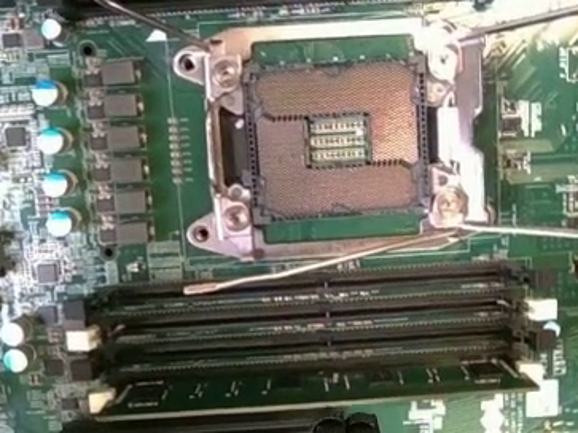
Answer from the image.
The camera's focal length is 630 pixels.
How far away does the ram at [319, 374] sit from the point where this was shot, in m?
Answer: about 0.211m
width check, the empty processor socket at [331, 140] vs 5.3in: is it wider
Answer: no
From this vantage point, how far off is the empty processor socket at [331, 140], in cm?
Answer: about 20.6cm
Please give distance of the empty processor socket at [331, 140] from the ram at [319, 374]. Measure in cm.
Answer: about 7.8cm
